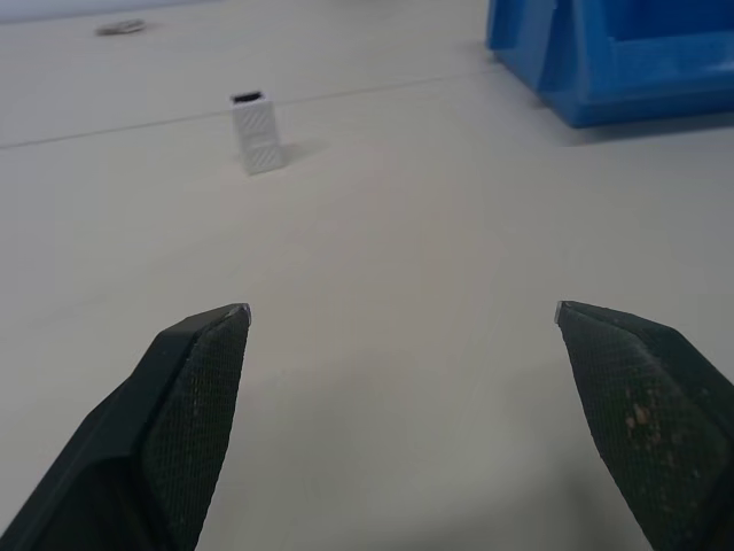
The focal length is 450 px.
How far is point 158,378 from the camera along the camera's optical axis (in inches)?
2.64

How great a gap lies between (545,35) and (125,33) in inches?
17.65

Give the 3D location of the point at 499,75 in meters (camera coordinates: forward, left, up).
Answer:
(0.293, -0.086, 0.132)

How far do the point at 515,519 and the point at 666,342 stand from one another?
5.2 cm

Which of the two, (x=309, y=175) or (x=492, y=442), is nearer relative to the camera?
(x=492, y=442)

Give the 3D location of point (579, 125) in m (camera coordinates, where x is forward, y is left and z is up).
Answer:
(0.231, -0.109, 0.078)

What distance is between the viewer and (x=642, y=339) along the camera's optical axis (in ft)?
0.24

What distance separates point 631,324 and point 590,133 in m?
0.18

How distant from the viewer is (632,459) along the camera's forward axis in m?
0.07

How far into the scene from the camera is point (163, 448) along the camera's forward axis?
6.2 cm

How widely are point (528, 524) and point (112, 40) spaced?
55.5 centimetres

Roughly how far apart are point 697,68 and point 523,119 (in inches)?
3.11

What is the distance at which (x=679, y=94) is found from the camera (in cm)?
22.4

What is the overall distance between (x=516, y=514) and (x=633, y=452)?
0.118 feet

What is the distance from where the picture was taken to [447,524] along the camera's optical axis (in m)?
0.10

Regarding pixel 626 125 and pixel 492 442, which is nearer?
pixel 492 442

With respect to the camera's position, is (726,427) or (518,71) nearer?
(726,427)

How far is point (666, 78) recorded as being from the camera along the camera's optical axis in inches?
8.15

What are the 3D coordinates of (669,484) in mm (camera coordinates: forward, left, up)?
(65, -44, -30)

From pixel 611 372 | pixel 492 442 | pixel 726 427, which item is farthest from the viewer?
pixel 492 442

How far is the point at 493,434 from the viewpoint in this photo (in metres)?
0.11

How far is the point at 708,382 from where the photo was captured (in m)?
0.06

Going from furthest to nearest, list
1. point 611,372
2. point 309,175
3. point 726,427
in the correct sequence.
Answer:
1. point 309,175
2. point 611,372
3. point 726,427
